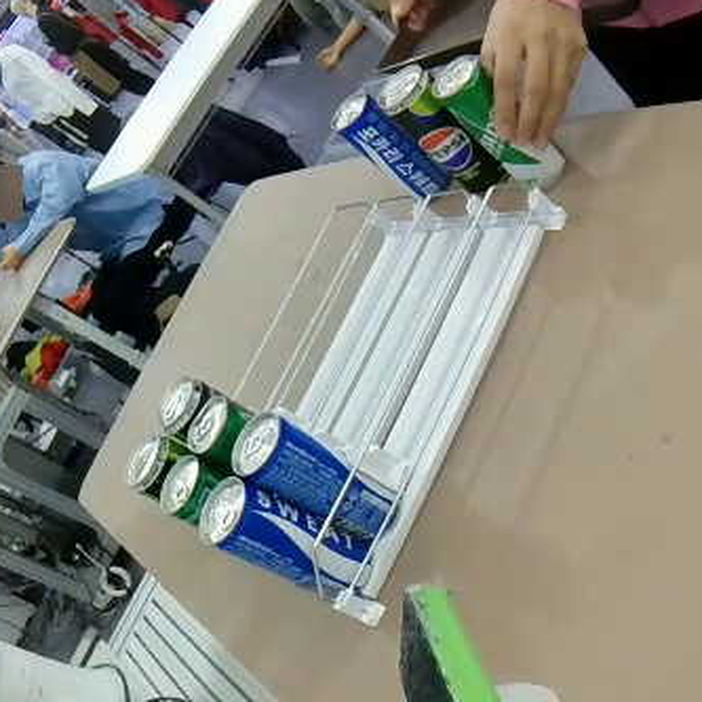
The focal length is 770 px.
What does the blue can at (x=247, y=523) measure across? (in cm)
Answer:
around 4.8 cm
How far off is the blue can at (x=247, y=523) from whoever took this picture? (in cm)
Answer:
around 53.2 cm
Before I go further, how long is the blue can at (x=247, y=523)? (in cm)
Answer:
around 12.7 cm
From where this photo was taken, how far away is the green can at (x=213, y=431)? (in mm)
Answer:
around 613 mm
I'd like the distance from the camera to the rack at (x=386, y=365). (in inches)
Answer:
around 27.7 in
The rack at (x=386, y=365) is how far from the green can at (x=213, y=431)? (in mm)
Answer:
around 190 mm
